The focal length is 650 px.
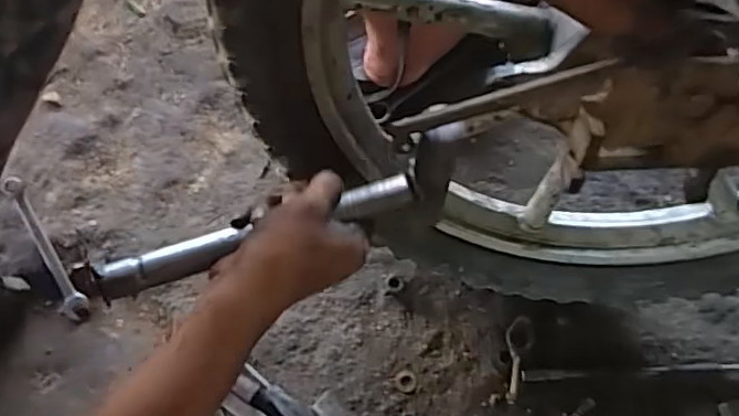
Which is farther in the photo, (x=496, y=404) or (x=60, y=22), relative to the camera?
(x=496, y=404)

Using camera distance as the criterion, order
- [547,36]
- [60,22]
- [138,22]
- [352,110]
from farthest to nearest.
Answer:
[138,22]
[352,110]
[547,36]
[60,22]

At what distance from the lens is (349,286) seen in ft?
2.21

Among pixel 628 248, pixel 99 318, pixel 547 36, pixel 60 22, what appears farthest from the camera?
pixel 99 318

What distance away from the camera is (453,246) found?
0.60 metres

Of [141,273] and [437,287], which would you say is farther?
[437,287]

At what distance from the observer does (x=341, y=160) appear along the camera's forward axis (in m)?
0.53

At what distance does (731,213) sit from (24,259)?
2.227 feet

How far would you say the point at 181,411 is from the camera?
0.38 meters

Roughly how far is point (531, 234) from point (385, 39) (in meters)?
0.24

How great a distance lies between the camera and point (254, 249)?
1.406ft

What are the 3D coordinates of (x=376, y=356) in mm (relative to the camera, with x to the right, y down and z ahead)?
(7, 152, 653)

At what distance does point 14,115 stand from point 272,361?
1.139 ft

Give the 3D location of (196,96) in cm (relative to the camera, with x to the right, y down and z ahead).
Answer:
(-19.8, -12.7, 74.0)

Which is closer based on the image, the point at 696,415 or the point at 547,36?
the point at 547,36

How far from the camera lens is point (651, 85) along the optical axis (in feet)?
1.09

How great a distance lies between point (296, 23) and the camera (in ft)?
1.40

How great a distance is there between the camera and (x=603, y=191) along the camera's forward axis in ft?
2.39

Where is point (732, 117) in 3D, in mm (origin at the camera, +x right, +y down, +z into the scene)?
(184, -45, 338)

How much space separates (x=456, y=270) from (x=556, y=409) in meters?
0.18

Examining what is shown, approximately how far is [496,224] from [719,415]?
0.991ft

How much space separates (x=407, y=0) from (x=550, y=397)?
0.42m

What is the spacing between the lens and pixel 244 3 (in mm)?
411
